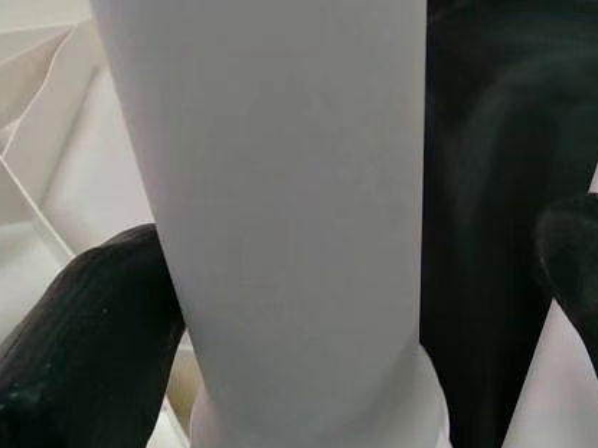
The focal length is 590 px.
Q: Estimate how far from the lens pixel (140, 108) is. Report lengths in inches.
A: 2.5
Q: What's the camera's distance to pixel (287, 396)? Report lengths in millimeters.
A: 80
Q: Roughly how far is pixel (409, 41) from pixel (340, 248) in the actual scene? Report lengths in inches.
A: 1.0
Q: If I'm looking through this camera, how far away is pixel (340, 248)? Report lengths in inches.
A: 2.7
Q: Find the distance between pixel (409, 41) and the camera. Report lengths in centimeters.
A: 6.0
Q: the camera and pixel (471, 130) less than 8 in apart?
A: no
